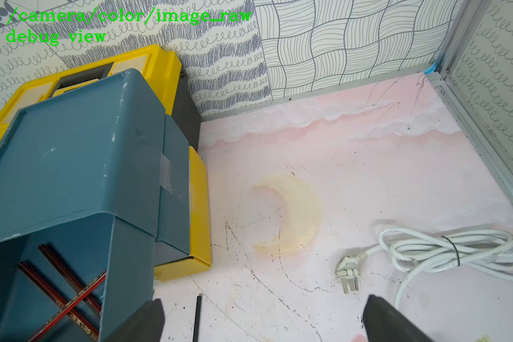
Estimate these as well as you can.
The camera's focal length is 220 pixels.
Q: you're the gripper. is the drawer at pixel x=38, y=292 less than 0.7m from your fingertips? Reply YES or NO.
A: YES
